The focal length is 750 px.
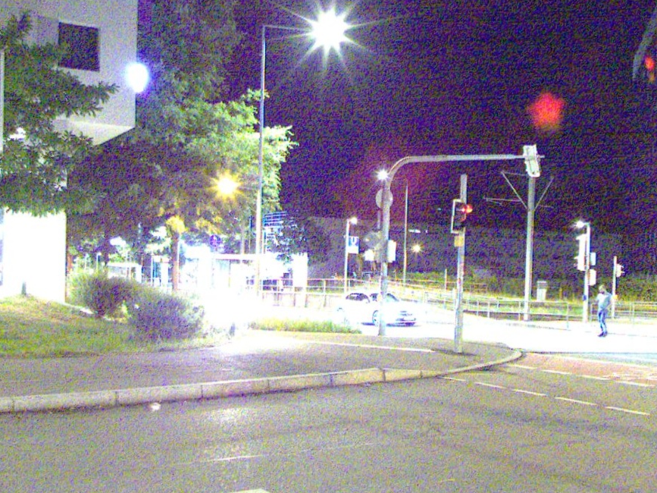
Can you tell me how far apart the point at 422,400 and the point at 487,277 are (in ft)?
218

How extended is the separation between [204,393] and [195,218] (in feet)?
74.8

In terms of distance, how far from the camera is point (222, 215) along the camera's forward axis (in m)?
32.9

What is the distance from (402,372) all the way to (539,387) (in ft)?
6.05

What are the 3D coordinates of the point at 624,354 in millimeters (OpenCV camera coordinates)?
(5779, 2083, 15766)

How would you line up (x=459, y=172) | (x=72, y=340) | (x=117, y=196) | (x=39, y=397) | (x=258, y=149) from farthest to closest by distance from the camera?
(x=117, y=196) → (x=258, y=149) → (x=459, y=172) → (x=72, y=340) → (x=39, y=397)

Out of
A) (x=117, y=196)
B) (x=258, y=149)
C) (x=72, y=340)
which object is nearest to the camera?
(x=72, y=340)

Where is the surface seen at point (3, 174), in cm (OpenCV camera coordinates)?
(-571, -124, 1251)

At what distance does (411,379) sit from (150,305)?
4.40 metres

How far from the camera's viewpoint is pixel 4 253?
778 inches

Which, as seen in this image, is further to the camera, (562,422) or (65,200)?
(65,200)

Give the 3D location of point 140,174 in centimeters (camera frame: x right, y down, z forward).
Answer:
(-817, -304, 3171)

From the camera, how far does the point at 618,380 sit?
37.6 ft

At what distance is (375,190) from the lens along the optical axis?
22813mm

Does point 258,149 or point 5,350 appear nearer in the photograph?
point 5,350

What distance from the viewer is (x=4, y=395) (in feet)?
22.5

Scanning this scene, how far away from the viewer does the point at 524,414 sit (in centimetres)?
821

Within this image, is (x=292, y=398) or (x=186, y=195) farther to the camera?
(x=186, y=195)

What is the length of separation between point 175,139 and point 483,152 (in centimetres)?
1286

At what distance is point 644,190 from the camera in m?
75.2

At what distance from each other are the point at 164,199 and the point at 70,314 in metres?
15.1

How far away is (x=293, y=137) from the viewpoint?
3542 cm

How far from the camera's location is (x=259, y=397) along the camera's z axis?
27.2 ft
